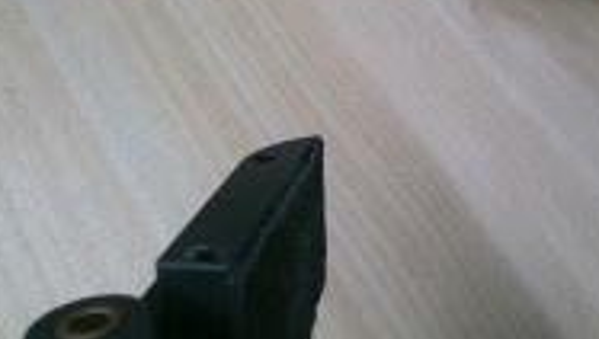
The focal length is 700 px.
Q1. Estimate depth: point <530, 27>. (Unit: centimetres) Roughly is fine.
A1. 16

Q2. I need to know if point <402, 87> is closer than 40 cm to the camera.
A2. yes

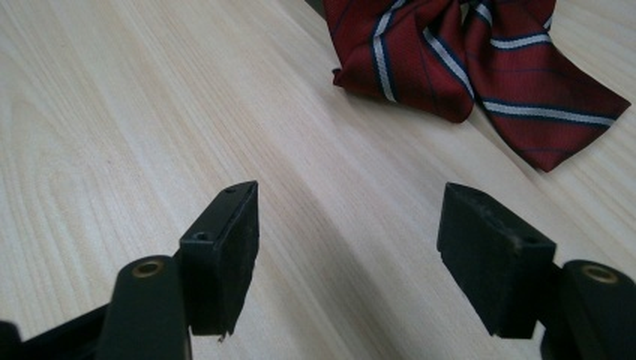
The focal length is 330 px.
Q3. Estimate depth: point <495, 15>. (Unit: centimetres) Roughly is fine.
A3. 15

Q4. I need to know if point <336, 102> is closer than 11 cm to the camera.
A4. no

